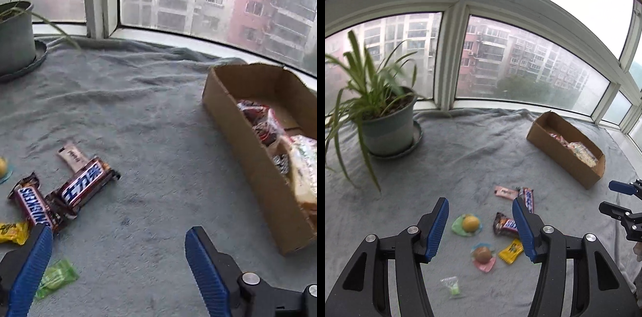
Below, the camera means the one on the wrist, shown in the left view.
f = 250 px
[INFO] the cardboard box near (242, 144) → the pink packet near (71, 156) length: 8 inches
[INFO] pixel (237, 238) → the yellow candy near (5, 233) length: 9 inches
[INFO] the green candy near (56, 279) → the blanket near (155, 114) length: 9 inches
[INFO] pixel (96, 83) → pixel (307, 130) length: 14 inches
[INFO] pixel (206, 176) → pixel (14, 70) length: 14 inches
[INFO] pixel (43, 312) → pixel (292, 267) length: 10 inches
